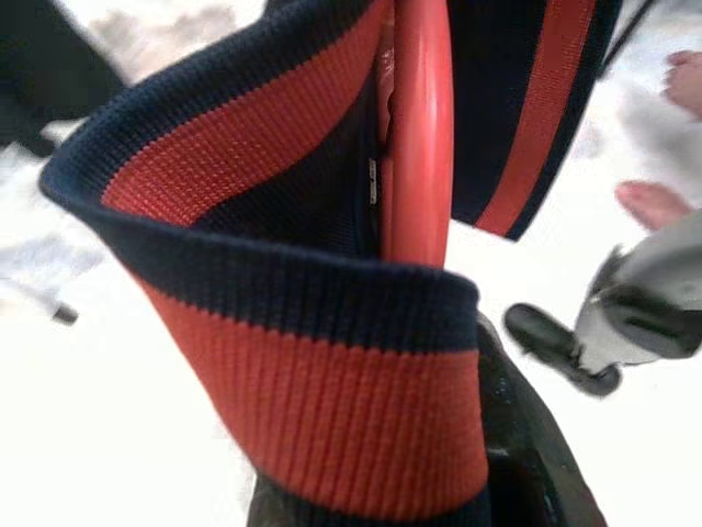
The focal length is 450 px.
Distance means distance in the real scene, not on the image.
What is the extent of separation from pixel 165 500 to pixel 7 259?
49.2 centimetres

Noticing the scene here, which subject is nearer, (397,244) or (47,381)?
(397,244)

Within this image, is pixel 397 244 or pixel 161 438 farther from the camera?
pixel 161 438

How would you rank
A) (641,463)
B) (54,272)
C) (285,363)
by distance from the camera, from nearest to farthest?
(285,363), (641,463), (54,272)

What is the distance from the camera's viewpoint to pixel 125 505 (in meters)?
0.636

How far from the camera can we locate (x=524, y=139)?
0.375 feet

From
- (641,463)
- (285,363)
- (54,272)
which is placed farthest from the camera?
(54,272)

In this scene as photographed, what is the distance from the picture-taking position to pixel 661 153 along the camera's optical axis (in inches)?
33.41

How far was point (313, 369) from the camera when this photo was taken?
5.2 cm

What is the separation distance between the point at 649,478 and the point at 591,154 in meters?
0.559

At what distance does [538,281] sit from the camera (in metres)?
0.732

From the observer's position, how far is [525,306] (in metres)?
0.693

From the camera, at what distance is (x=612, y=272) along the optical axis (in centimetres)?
37.6

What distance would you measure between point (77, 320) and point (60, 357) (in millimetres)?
62

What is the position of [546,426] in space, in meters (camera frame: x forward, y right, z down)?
(0.063, 0.028, 0.024)

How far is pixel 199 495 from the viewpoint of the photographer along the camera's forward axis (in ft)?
2.118

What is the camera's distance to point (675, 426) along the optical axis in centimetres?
64.1

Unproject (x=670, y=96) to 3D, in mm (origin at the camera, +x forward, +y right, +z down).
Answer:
(777, 559, -293)

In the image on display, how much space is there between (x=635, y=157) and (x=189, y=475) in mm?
960

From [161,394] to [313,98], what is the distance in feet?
2.380

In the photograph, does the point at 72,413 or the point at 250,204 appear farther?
the point at 72,413

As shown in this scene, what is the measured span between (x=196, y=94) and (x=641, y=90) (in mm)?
1088

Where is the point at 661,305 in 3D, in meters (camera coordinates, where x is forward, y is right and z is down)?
(0.333, 0.233, 0.033)
